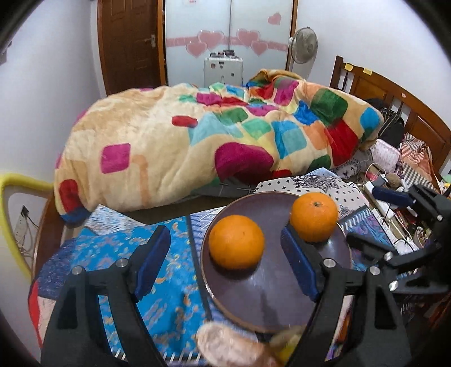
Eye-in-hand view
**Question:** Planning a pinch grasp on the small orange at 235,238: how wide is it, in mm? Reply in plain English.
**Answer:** Something like 60 mm.

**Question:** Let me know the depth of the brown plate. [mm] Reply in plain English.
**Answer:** I'd say 159 mm.

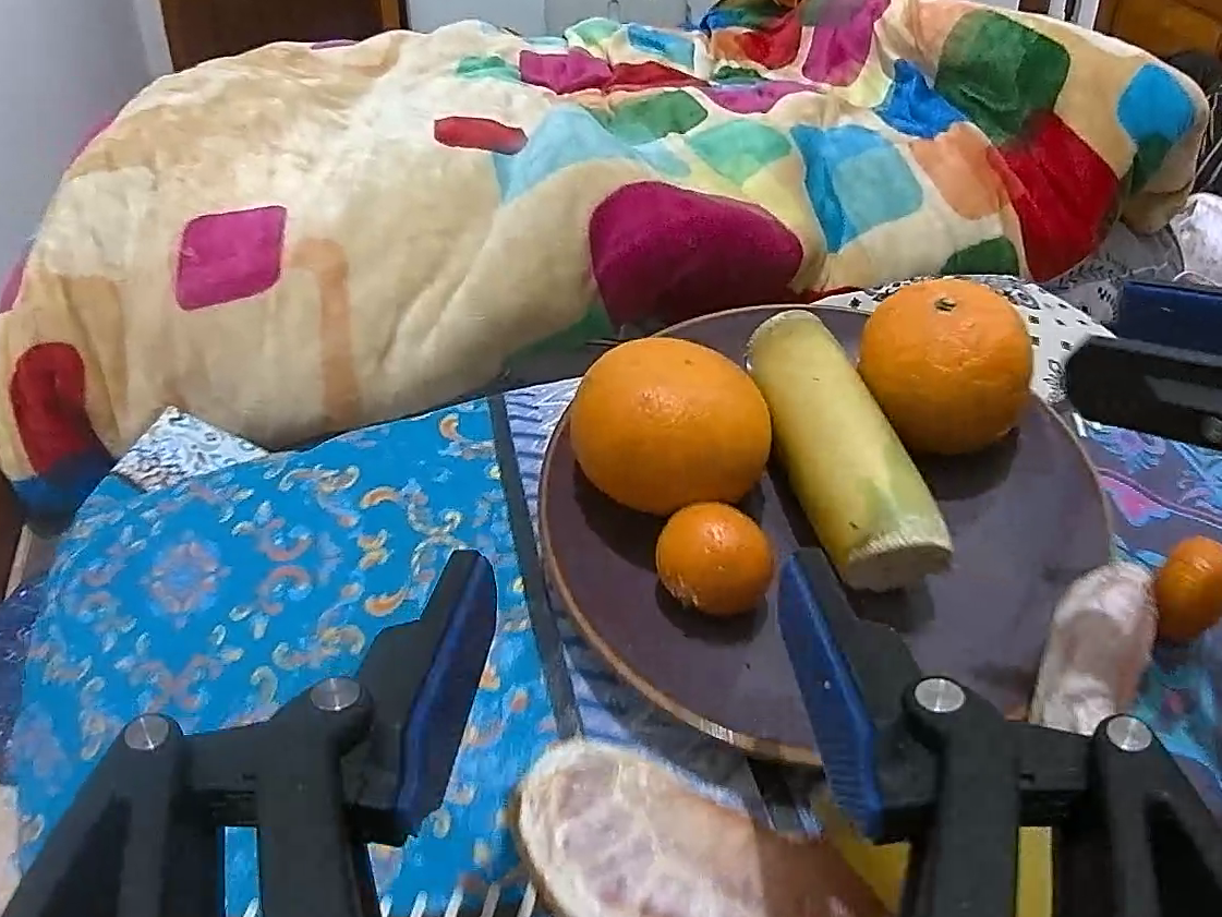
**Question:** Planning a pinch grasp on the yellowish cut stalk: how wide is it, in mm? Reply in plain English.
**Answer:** Something like 36 mm.

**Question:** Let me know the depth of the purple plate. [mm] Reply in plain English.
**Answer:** I'd say 209 mm.

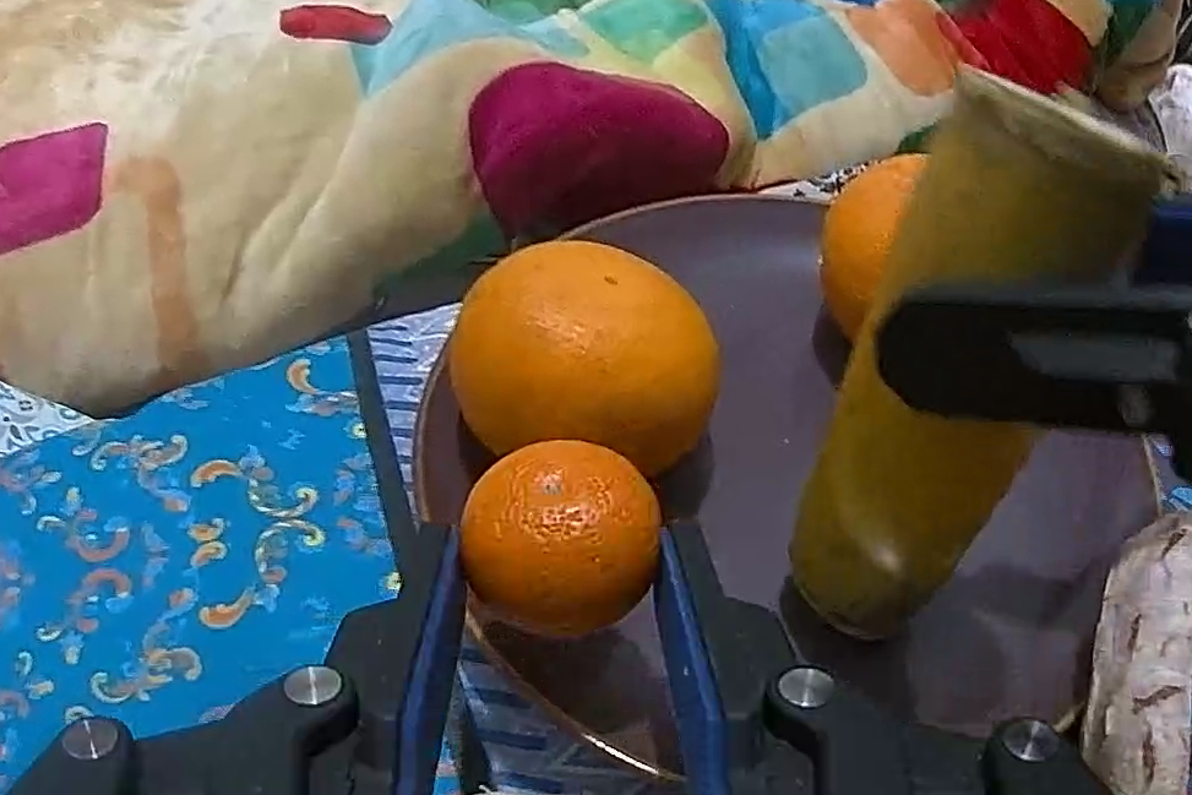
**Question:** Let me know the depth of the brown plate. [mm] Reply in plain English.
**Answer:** I'd say 139 mm.

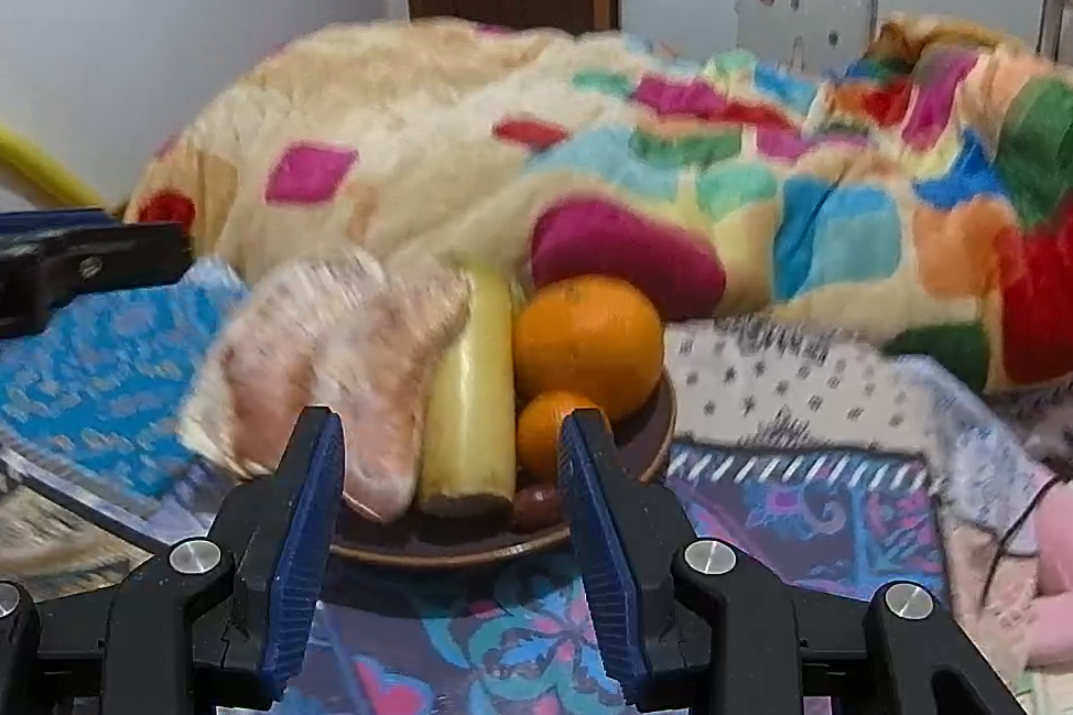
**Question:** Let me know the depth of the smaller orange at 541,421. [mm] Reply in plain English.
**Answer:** I'd say 243 mm.

